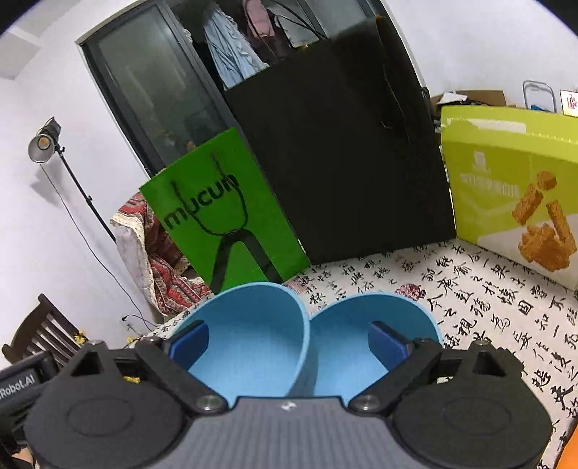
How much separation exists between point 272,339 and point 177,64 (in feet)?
6.407

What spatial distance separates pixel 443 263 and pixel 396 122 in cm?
19.9

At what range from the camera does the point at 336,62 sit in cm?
25.7

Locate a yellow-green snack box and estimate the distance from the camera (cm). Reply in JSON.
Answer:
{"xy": [513, 180], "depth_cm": 20.8}

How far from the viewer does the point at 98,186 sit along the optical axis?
1303mm

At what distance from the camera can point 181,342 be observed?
0.351 feet

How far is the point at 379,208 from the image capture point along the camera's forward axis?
0.367 m

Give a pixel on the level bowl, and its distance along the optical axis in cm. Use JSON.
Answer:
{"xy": [361, 324], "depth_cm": 27.4}

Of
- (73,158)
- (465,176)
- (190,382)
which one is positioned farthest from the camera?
(73,158)

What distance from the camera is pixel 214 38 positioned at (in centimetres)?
172.7

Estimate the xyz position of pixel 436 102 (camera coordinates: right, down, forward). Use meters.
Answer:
(1.309, -1.407, 1.826)

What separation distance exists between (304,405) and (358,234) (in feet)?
1.233

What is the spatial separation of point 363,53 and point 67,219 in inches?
73.03

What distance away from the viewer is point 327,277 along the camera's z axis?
43.0cm

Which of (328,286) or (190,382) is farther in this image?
(328,286)

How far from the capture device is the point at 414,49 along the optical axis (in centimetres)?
163.9

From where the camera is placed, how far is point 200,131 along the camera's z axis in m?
1.624

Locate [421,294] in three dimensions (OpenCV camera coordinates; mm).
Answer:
(167, 44, 312)

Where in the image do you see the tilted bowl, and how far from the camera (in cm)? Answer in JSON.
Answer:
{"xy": [252, 336], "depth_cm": 24.2}
